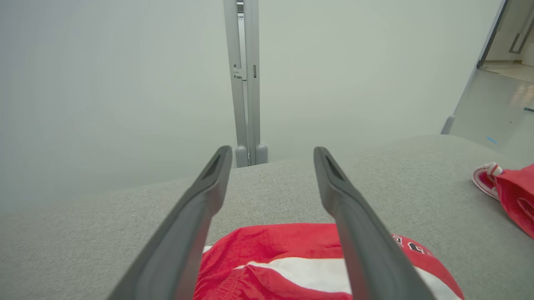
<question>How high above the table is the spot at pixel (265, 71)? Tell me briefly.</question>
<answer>Its height is 13.3 centimetres.</answer>
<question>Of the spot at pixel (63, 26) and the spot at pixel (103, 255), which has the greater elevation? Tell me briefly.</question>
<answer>It's the spot at pixel (63, 26).</answer>
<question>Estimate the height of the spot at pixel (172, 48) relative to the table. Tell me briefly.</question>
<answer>It's 20.2 centimetres up.</answer>
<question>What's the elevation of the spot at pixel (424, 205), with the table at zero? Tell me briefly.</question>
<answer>It's 0.0 centimetres up.</answer>
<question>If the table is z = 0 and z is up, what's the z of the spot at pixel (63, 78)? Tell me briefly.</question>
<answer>Its height is 15.3 centimetres.</answer>
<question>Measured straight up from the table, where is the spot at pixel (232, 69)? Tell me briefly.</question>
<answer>Its height is 14.3 centimetres.</answer>
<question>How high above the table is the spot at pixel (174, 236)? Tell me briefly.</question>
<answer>It's 17.4 centimetres up.</answer>
